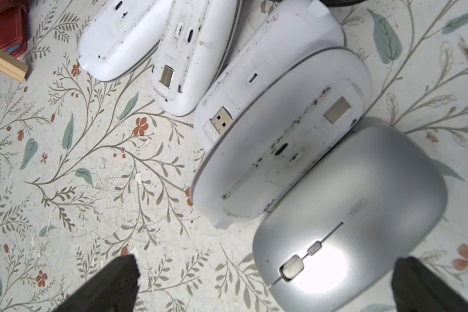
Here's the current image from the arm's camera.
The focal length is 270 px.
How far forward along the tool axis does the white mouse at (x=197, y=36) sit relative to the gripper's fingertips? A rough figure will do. 12 centimetres
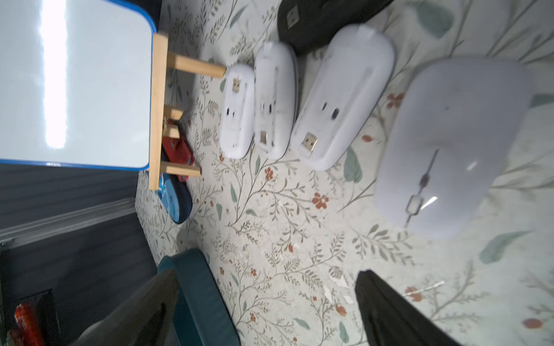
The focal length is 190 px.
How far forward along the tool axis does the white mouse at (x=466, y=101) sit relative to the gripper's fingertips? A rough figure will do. 6 centimetres
